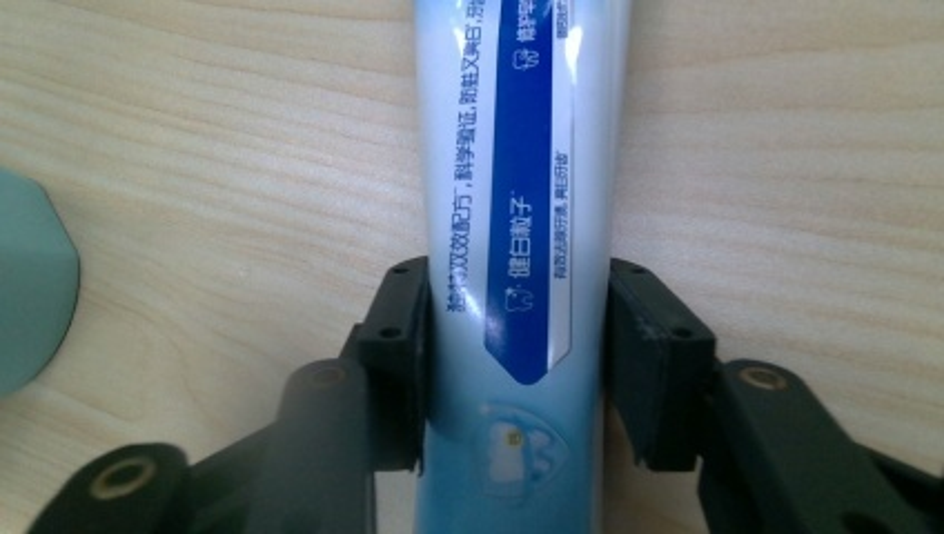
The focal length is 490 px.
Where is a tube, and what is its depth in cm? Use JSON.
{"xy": [519, 58], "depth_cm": 8.1}
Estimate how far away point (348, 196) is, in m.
0.126
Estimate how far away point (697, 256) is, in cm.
10.8
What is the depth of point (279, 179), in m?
0.131
